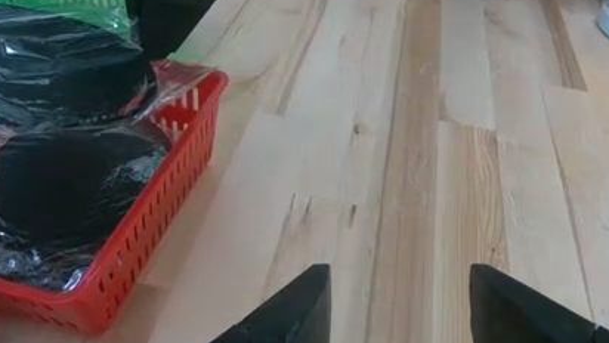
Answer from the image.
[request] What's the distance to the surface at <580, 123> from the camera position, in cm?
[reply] About 36.0 cm.
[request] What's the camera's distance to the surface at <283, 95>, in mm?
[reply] About 364 mm.
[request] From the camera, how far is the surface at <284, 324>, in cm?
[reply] About 7.3 cm.
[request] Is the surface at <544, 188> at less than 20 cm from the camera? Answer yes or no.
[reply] No.
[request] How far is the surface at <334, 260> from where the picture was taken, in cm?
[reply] About 26.0 cm.
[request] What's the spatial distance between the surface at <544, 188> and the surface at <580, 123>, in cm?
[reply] About 9.3 cm.
